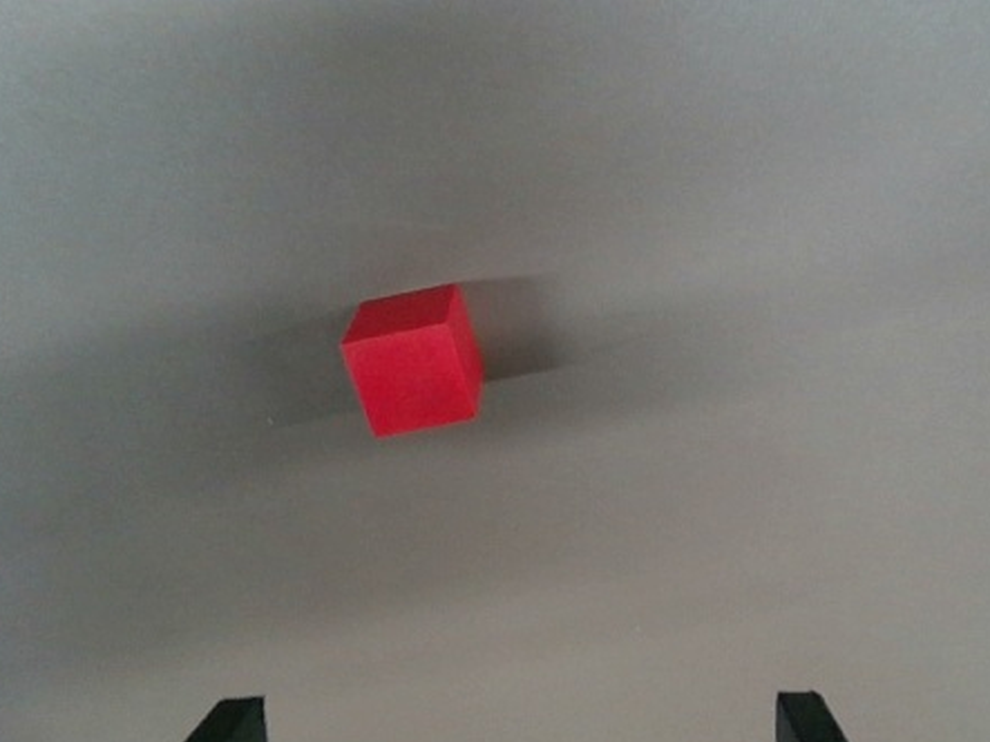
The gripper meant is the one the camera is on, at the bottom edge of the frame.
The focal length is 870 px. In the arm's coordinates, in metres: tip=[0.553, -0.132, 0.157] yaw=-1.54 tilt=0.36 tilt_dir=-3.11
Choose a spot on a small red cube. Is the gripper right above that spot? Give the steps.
Small red cube: at (407, 345)
Spot straight below the gripper: (543, 356)
Gap right in the image ≈ -0.040 m
Gap up in the image ≈ 0.020 m
Image right, in the arm's axes = (cos(yaw), sin(yaw)) = (cos(-1.54), sin(-1.54)) = (0.031, -1.000)
Image up, in the arm's axes = (-sin(yaw), cos(yaw)) = (1.000, 0.031)
Move = gap right × image right + gap up × image up = -0.040 × (0.031, -1.000) + 0.020 × (1.000, 0.031) = (0.019, 0.041) m
Target = tip + move = (0.553, -0.132) + (0.019, 0.041) = (0.572, -0.091) m
Length of the move = √(0.019² + 0.041²) = 0.045 m
Lined up (within 0.02 m)? 0.045 ≥ 0.02, so no
